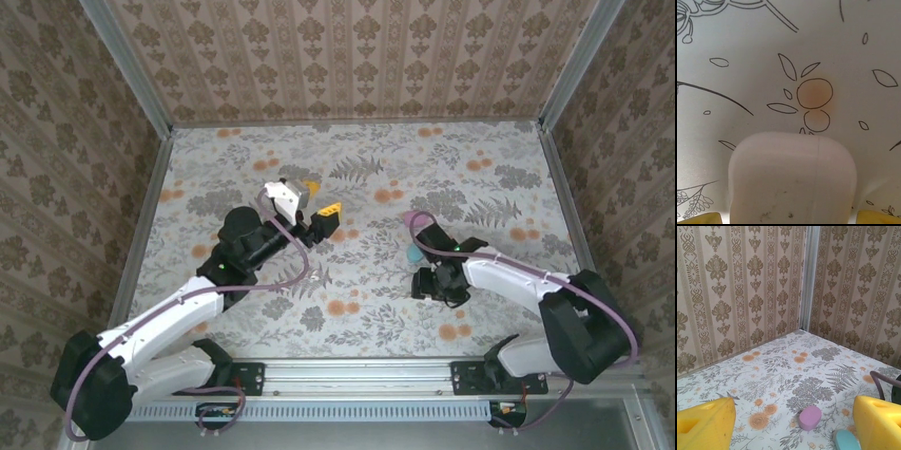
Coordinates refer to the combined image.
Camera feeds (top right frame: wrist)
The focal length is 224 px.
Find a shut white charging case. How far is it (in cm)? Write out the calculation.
Location: (790, 194)
Endpoints: (730, 203), (852, 203)
Span in the image = 852 - 730 = 122 px
Actual span: about 4.6 cm
Distance = focal length * actual span / span in the image = 224 * 4.6 / 122 = 8.4 cm
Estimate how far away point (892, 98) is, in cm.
7.8
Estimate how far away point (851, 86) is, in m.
0.077
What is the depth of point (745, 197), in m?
0.081
